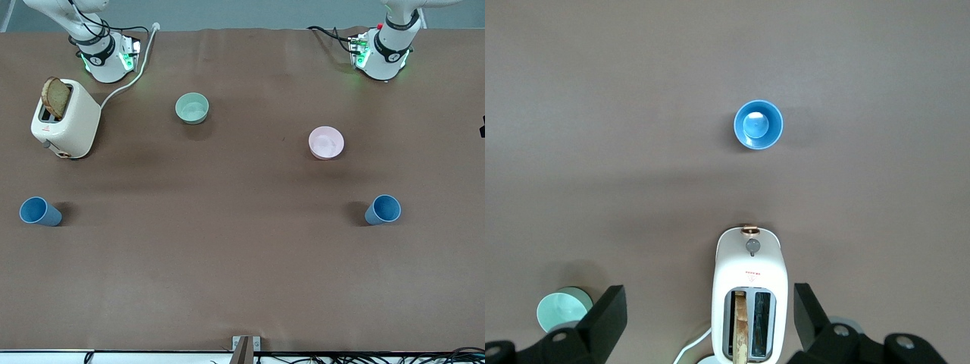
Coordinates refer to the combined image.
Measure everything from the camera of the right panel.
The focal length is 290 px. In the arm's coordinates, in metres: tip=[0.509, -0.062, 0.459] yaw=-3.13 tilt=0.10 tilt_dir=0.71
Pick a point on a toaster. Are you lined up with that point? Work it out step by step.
Toaster: at (749, 302)
Spot straight below the gripper: (738, 172)
Error right in the image ≈ 0.024 m
Error up in the image ≈ -0.212 m
Image right, in the arm's axes = (cos(yaw), sin(yaw)) = (cos(-3.13), sin(-3.13)) = (-1.000, -0.012)
Image up, in the arm's axes = (-sin(yaw), cos(yaw)) = (0.012, -1.000)
Move = error right × image right + error up × image up = 0.024 × (-1.000, -0.012) + (-0.212) × (0.012, -1.000) = (-0.027, 0.212) m
New position = tip + move = (0.509, -0.062) + (-0.027, 0.212) = (0.482, 0.150) m
Distance to move = √((-0.027)² + 0.212²) = 0.214 m
Lined up (within 0.02 m)? 0.214 ≥ 0.02, so no
